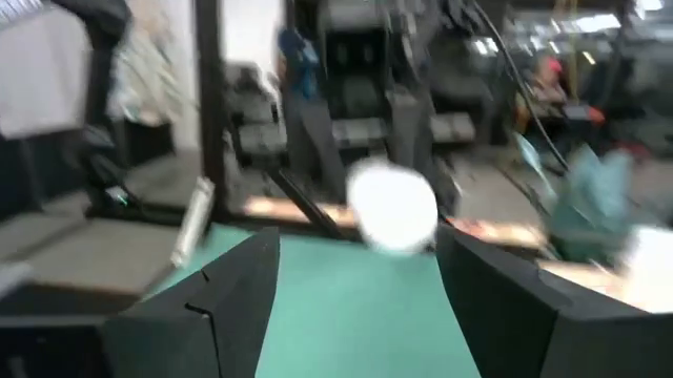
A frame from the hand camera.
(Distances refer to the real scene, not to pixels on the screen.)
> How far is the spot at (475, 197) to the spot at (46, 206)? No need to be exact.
approx. 3.5 m
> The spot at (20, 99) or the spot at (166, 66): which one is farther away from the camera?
the spot at (166, 66)
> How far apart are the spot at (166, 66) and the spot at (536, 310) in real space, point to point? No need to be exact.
approx. 4.0 m
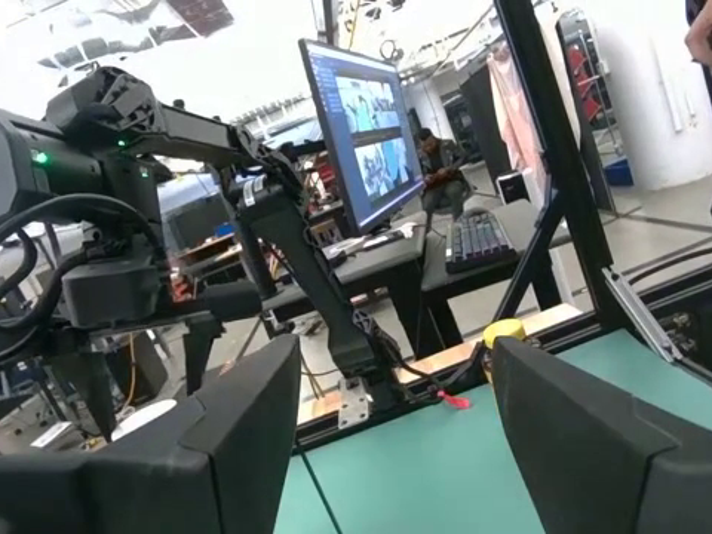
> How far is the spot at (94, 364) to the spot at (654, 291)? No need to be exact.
approx. 0.8 m
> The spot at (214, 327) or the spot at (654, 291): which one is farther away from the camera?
the spot at (654, 291)
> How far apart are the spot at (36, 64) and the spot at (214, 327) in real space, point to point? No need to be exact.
approx. 4.2 m
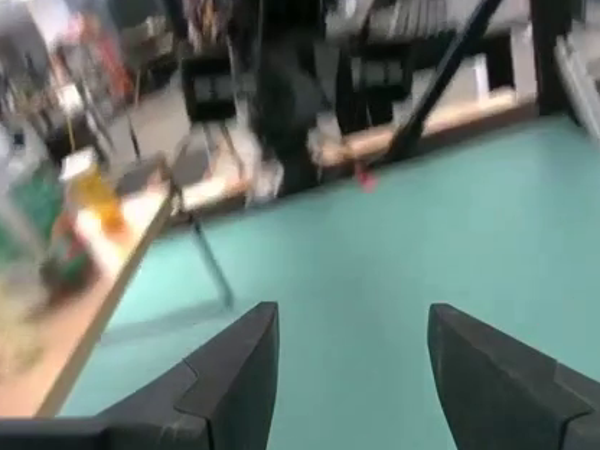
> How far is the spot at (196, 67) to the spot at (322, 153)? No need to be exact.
approx. 0.4 m
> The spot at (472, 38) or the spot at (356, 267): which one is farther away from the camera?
the spot at (472, 38)
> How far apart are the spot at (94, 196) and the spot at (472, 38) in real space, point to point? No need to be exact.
approx. 0.5 m
